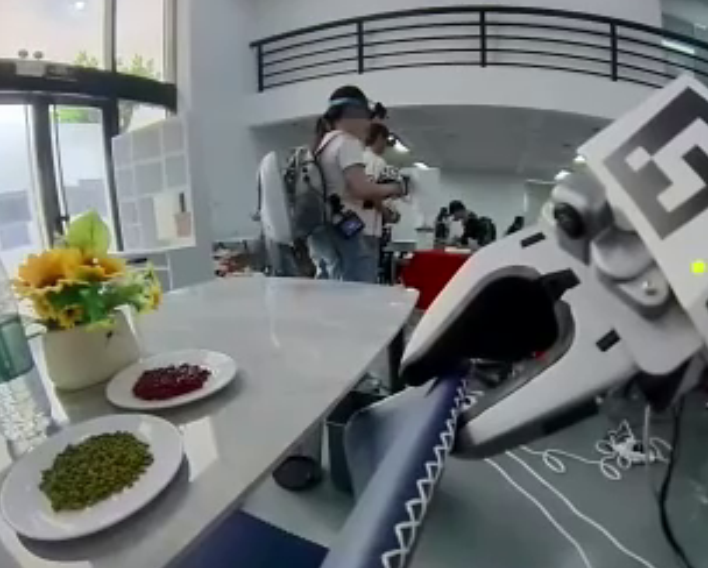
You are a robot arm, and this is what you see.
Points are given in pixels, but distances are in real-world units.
| est. distance the spot at pixel (122, 476) to the spot at pixel (157, 187) | 361.3 centimetres |
| the spot at pixel (122, 476) camera distance | 19.5 centimetres |
| the spot at pixel (611, 357) camera distance | 13.1 centimetres |
| the spot at pixel (154, 503) depth from viewpoint | 18.4 centimetres |
| distance camera to the spot at pixel (157, 187) | 320.0 centimetres |
| direct distance the spot at pixel (441, 366)–the spot at pixel (154, 503) | 21.4 centimetres |
| the spot at pixel (376, 336) depth value | 55.1 centimetres |
| camera-to-spot at pixel (180, 473) distance | 21.9 centimetres |
